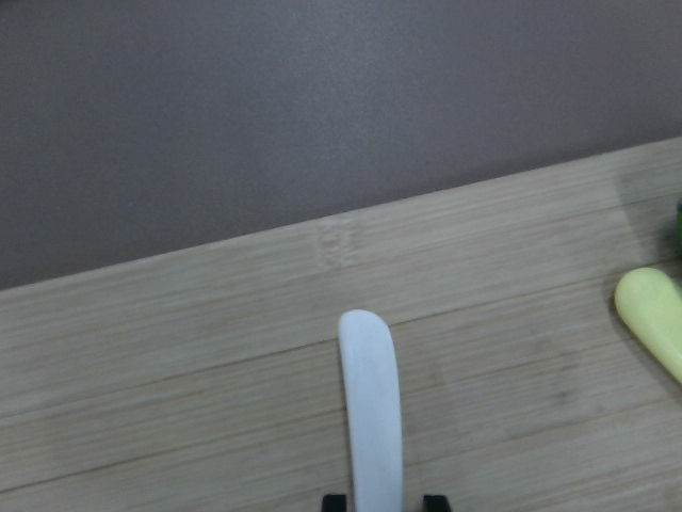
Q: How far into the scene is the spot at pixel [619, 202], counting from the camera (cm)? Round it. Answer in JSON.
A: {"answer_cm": 17}
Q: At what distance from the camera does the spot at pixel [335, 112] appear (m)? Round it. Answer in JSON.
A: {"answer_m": 0.19}
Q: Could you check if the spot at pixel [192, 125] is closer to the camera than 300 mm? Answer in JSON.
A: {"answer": true}
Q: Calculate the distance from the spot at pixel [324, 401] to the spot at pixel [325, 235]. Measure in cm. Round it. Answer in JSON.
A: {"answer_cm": 6}
